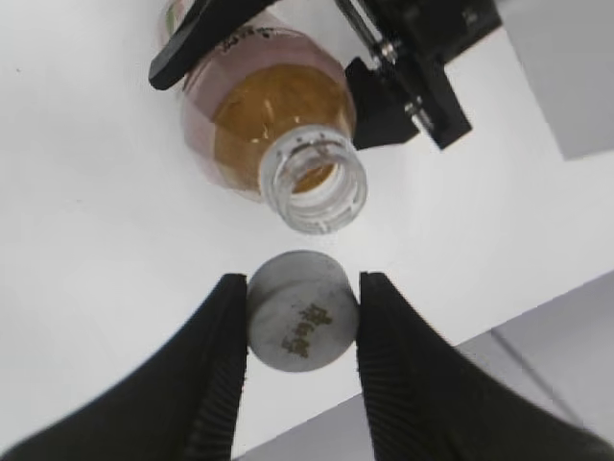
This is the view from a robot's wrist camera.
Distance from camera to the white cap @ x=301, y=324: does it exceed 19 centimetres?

no

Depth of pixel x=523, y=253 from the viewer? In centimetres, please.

53.1 centimetres

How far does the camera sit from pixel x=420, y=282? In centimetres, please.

49.3 centimetres

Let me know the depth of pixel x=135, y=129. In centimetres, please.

31.5 centimetres

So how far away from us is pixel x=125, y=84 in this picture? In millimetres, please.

299 millimetres

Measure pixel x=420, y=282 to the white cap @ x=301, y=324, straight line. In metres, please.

0.393 metres

